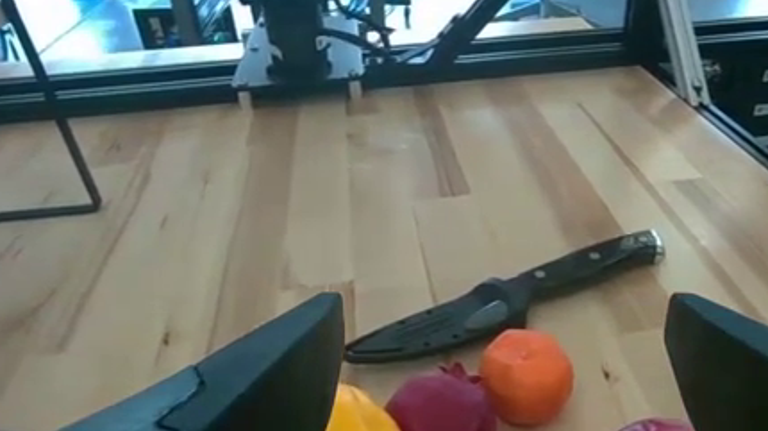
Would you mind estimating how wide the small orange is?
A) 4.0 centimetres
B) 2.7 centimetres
A
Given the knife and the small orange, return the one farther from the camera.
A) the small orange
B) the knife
B
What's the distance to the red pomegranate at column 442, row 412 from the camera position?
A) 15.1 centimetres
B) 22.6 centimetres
B
